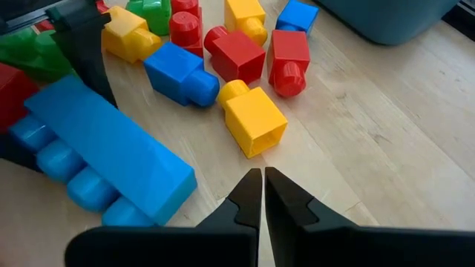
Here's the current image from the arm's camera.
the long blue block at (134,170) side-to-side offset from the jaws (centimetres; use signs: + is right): -7.5
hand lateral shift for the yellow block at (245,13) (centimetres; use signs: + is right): -0.5
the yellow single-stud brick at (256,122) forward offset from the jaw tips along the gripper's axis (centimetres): 6.6
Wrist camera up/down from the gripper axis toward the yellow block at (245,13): up
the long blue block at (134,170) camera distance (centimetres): 14.8
